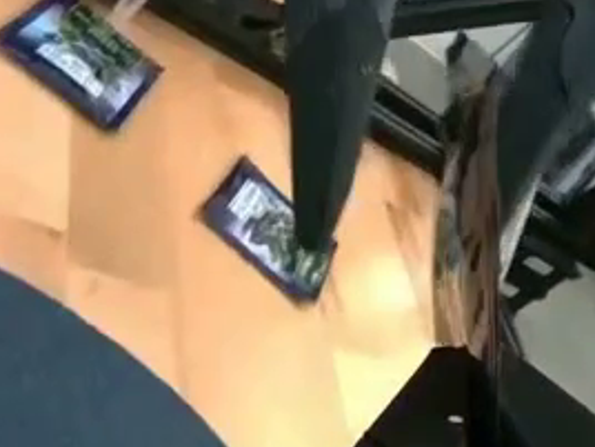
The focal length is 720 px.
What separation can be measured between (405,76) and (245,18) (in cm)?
21.6

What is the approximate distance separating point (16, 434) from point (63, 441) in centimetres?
1.5

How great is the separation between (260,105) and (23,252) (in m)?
0.223

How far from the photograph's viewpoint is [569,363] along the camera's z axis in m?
2.509

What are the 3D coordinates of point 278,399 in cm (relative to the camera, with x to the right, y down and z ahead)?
(-0.8, 7.9, 32.4)

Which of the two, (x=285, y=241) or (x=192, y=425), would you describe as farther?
(x=285, y=241)

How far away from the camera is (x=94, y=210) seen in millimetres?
316

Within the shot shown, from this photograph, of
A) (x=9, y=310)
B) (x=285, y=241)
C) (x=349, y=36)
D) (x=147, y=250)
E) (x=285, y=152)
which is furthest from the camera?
(x=285, y=152)

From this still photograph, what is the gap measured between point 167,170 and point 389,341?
157mm

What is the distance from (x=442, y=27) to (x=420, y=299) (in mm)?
185

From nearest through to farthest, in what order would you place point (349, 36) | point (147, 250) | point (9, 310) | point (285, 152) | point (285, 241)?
point (349, 36)
point (9, 310)
point (147, 250)
point (285, 241)
point (285, 152)

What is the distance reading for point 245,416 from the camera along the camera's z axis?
1.000 feet

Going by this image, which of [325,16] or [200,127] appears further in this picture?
[200,127]

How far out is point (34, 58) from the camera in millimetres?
343

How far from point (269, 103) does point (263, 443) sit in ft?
0.802

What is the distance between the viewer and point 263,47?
0.476 metres

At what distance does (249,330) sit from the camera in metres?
0.337

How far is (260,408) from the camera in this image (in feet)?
1.029

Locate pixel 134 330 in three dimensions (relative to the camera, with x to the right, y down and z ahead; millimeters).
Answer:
(-64, 42, 291)

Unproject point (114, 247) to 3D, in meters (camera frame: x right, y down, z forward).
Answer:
(-0.076, 0.011, 0.311)

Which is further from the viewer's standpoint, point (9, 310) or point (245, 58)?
point (245, 58)

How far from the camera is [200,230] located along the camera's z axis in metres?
0.356

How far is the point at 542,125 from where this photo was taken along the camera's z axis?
13.0cm
